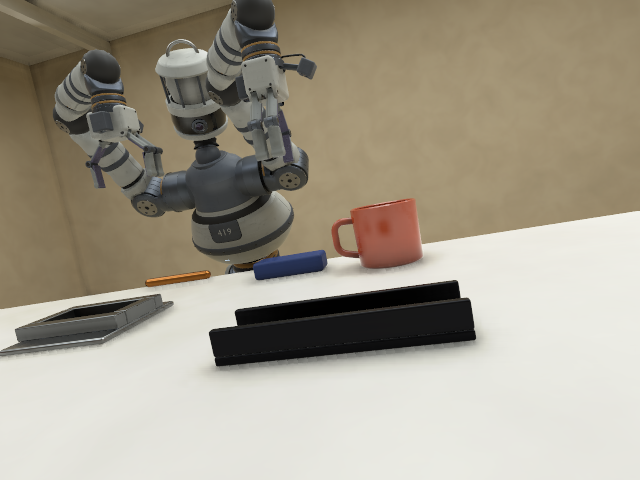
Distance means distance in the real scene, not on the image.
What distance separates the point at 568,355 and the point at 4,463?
1.100 ft

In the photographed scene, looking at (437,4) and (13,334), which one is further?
(437,4)

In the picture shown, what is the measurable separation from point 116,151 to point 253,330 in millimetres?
943

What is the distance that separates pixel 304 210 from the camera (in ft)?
15.73

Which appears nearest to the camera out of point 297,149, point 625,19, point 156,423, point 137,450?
point 137,450

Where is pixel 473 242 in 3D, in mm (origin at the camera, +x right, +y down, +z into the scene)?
(252, 4, 641)

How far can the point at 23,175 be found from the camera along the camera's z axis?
487.5cm

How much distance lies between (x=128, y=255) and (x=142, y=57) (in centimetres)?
257.1

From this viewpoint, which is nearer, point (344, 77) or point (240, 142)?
point (344, 77)

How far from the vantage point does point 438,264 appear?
52.9 centimetres

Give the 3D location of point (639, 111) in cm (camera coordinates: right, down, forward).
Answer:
(328.4, -132.1, 401.1)

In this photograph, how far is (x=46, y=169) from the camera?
5.21m

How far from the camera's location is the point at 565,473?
0.14m

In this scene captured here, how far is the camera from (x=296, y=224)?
483.9 centimetres

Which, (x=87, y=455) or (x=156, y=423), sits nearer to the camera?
(x=87, y=455)

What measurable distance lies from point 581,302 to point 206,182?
0.94m

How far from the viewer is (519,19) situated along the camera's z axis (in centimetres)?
409.3

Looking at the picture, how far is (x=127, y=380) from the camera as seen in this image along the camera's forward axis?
320 mm

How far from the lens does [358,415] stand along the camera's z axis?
0.21 m

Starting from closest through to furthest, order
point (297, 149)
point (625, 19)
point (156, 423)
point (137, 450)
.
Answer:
point (137, 450) < point (156, 423) < point (297, 149) < point (625, 19)

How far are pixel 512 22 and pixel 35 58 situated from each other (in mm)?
5782

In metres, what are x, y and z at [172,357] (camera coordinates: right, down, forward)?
(-0.134, 0.107, 0.356)

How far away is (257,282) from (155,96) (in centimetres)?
509.5
